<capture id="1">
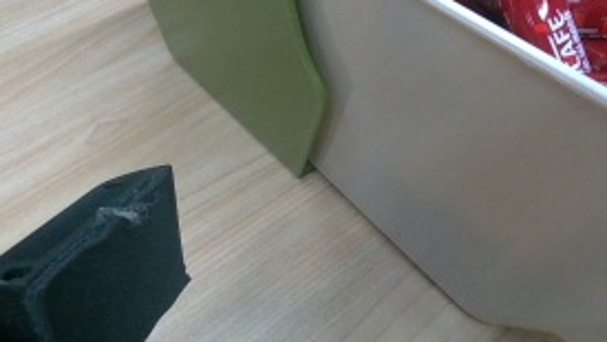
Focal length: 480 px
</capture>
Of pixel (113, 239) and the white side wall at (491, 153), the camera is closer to pixel (113, 239).
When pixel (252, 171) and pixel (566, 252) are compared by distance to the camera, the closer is pixel (566, 252).
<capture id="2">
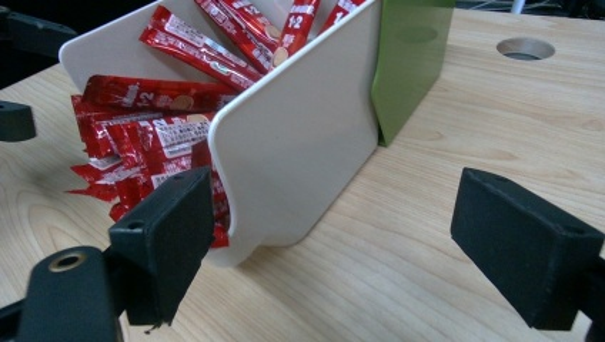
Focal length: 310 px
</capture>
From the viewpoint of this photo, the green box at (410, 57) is 21.2 cm away.
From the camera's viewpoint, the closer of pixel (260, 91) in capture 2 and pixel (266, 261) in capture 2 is pixel (260, 91) in capture 2.
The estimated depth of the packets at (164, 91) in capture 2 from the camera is 18.5 cm.
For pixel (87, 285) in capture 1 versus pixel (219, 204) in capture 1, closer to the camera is pixel (87, 285) in capture 1.
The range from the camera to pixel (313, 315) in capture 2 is 16.0 cm.
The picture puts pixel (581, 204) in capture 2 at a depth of 18.3 cm.
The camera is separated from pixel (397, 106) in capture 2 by 22.5 cm.
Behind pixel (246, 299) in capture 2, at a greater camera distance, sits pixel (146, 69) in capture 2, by 2.9 cm.
